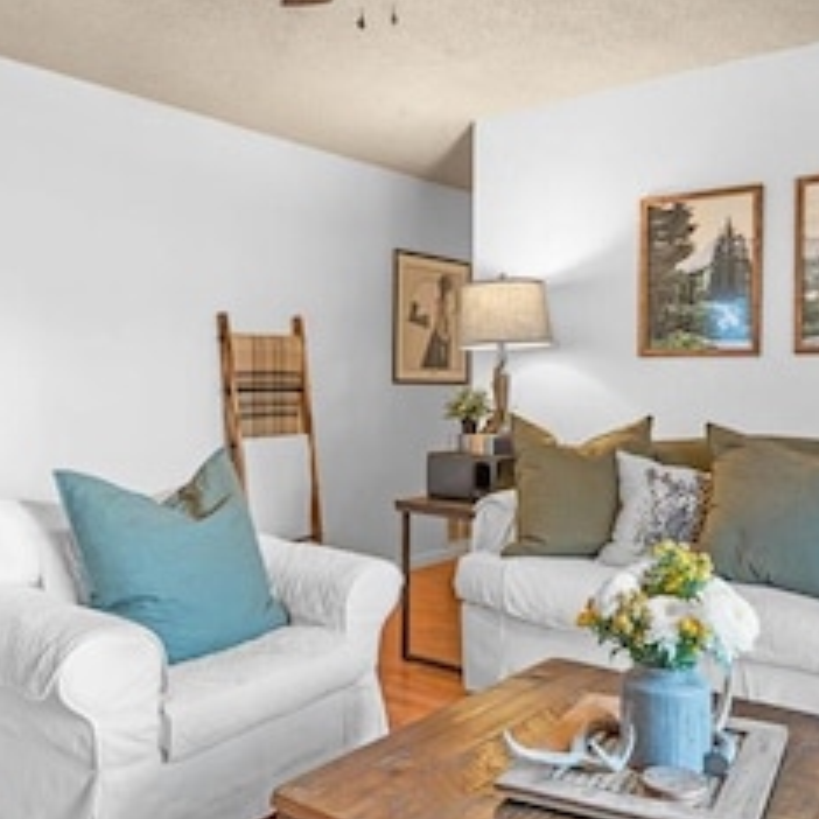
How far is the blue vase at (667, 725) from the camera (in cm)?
148.5
